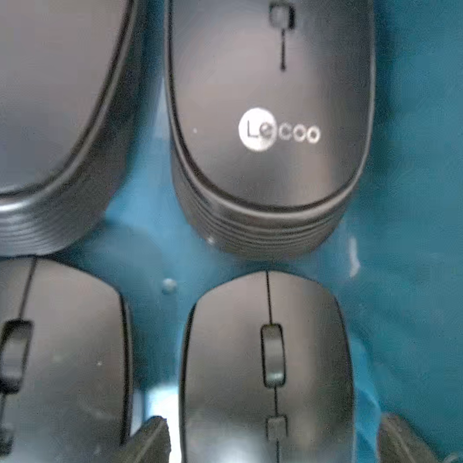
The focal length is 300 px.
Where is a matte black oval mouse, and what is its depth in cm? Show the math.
Pixel: (270, 66)
Opposite edges: (171, 128), (371, 128)
Size in the image = 371 - 171 = 200 px
True size ~ 5.5 cm
Depth = focal length * true size / size in the image = 300 * 5.5 / 200 = 8.2 cm
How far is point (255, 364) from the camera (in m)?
0.090
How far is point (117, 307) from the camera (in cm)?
8.6
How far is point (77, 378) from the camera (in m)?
0.080
